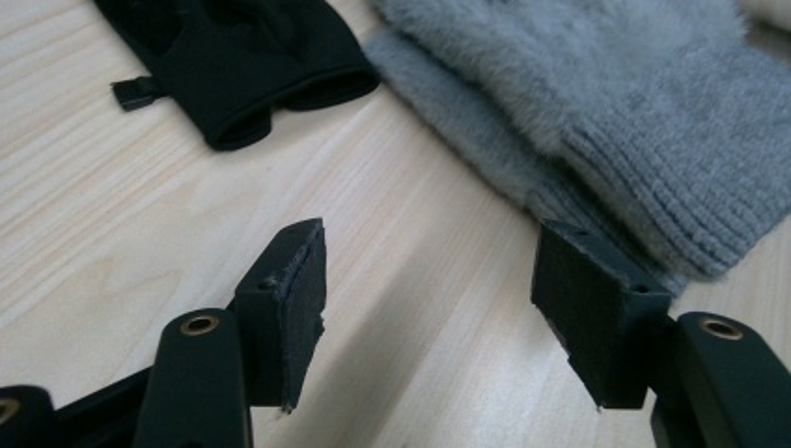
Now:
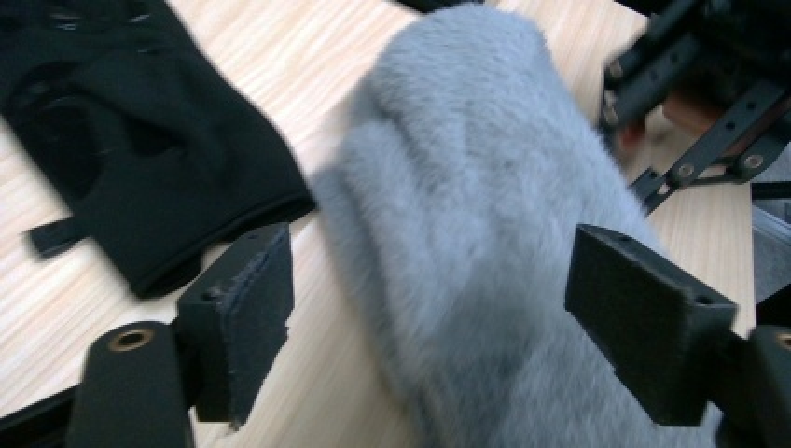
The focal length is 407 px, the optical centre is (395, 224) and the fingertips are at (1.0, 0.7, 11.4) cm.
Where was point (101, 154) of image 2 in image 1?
[180, 13]
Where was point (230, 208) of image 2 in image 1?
[297, 71]
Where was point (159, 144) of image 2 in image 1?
[231, 19]
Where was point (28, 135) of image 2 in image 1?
[109, 2]
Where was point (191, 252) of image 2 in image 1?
[262, 105]
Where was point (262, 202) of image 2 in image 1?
[327, 69]
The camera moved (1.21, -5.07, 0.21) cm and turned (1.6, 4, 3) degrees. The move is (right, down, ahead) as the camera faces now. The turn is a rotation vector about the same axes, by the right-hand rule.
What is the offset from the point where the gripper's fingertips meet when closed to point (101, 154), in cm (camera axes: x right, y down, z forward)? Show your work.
In image 1: (180, 13)
Lens distortion: small
Without the rotation = (180, 13) rotated by (-1.6, -4, -3) degrees = (135, 31)
Shift in y = 31 - 154 = -123 px
Pixels from centre = 31 - 224 = -193 px
Depth = (focal length * move down - pixels from centre * move ahead) / shift = (407 * (-5.07) - (-193) * 0.21) / (-123) = (-2063.49 - (-40.53)) / (-123) = -2022.96 / (-123) = 16.4 cm
Right of the camera: about -12.0 cm
Down from the camera: about -2.9 cm
Offset = (right, down, depth) - fingertips = (-12.0, -2.9, 16.4) - (1.0, 0.7, 11.4) = (-13.0, -3.6, 5.0) cm
Would closing now pinch that exact spot? no
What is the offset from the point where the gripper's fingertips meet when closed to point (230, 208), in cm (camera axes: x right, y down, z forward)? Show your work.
In image 1: (297, 71)
Lens distortion: small
Without the rotation = (297, 71) rotated by (-1.6, -4, -3) degrees = (260, 87)
Shift in y = 87 - 208 = -121 px
Pixels from centre = 87 - 224 = -137 px
Depth = (focal length * move down - pixels from centre * move ahead) / shift = (407 * (-5.07) - (-137) * 0.21) / (-121) = (-2063.49 - (-28.77)) / (-121) = -2034.72 / (-121) = 16.8 cm
Right of the camera = (x - centre x) * depth / focal length = (230 - 395) * 16.8 / 407 = -6.8 cm
Down from the camera = (y - centre y) * depth / focal length = (208 - 224) * 16.8 / 407 = -0.7 cm
Offset = (right, down, depth) - fingertips = (-6.8, -0.7, 16.8) - (1.0, 0.7, 11.4) = (-7.8, -1.4, 5.4) cm
Would closing now pinch that exact spot? no
